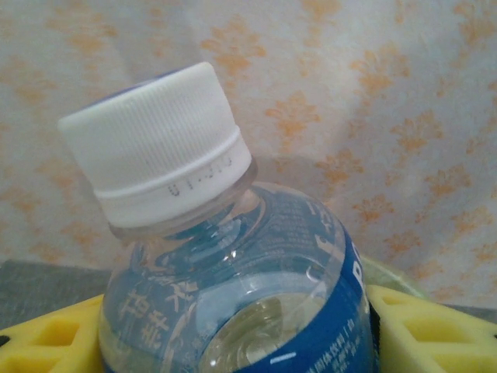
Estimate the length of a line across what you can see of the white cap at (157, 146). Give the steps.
True size ≈ 3.0 cm
Opposite edges: (131, 87), (186, 212)
Apparent size = √((186 − 131)² + (212 − 87)²) = 137 px
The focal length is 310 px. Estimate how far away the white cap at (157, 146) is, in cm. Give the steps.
Depth = focal length × true size / apparent size = 310 × 3.0 / 137 = 6.8 cm
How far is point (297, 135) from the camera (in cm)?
34.9
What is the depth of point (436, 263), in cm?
49.9
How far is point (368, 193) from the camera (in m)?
0.404
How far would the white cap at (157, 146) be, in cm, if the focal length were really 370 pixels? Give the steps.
Depth = focal length × true size / apparent size = 370 × 3.0 / 137 = 8.1 cm
